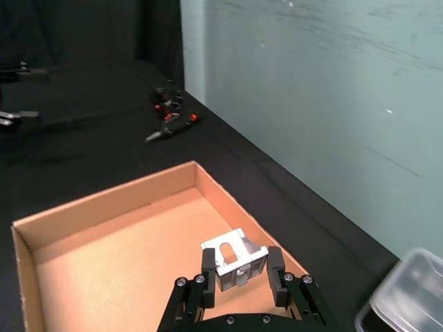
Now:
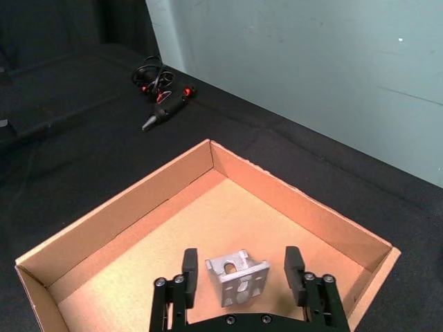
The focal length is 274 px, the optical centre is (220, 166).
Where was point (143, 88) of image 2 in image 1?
[156, 106]
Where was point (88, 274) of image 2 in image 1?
[67, 249]
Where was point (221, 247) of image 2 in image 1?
[180, 251]
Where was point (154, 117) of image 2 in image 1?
[159, 132]
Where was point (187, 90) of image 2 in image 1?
[194, 116]
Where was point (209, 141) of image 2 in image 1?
[195, 163]
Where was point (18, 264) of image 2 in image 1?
[14, 226]
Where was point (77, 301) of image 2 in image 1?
[53, 268]
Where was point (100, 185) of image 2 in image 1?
[98, 179]
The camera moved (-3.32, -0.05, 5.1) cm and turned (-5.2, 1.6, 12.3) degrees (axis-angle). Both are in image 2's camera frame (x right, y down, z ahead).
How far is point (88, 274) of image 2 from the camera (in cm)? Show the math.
Same point in image 1: (67, 249)
Lens distortion: small
Corrected for the turn = (67, 249) rotated by (5.2, -1.6, -12.3) degrees = (80, 254)
Parallax in y = 254 − 274 = -20 px
Pixels from centre = 254 − 166 = 88 px
Depth = (focal length × move down − pixels from centre × move ahead) / parallax = (274 × (-0.05) − 88 × 5.1) / (-20) = (-13.7 − 448.8) / (-20) = -462.5 / (-20) = 23.1 cm
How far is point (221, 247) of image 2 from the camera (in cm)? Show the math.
Same point in image 1: (180, 251)
Lens distortion: small
Corrected for the turn = (180, 251) rotated by (5.2, -1.6, -12.3) degrees = (189, 232)
Parallax in x = 189 − 221 = -32 px
Pixels from centre = 189 − 220 = -31 px
Depth = (focal length × move right − pixels from centre × move ahead) / parallax = (274 × (-3.32) − (-31) × 5.1) / (-32) = (-909.68 − (-158.1)) / (-32) = -751.58 / (-32) = 23.5 cm
